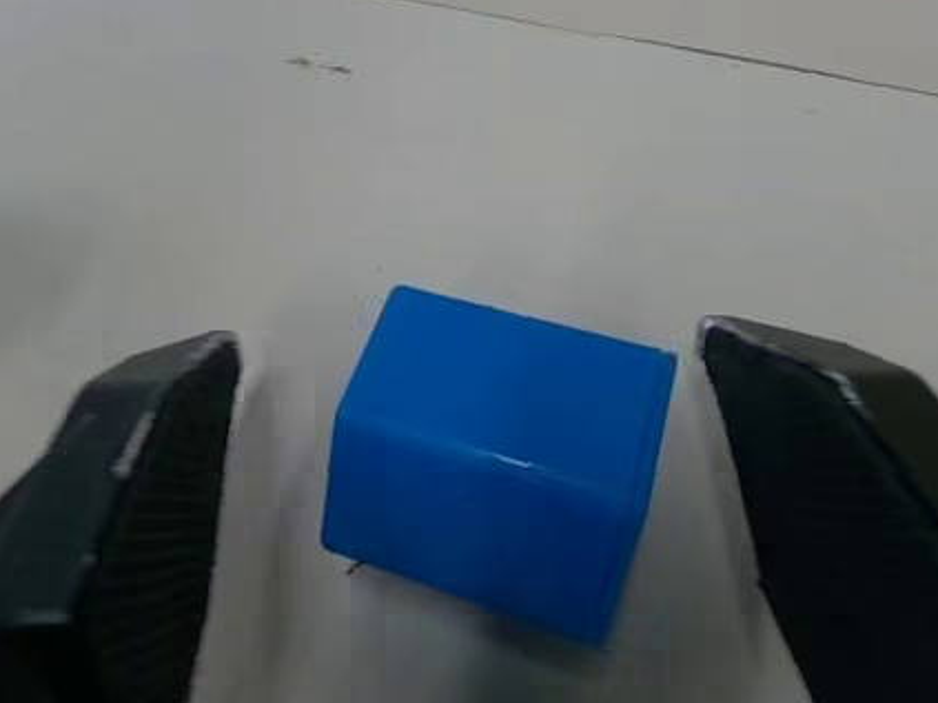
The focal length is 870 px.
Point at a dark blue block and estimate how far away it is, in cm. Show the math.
Position in the image: (502, 460)
Edge pixels: (333, 421), (648, 505)
Size in pixels = √((648 - 333)² + (505 - 421)²) = 326 px
True size ≈ 3.0 cm
Distance from the camera = focal length · true size / size in pixels = 870 · 3.0 / 326 = 8.0 cm
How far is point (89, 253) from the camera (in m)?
0.13
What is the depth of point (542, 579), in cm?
8.1
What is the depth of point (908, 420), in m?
0.07
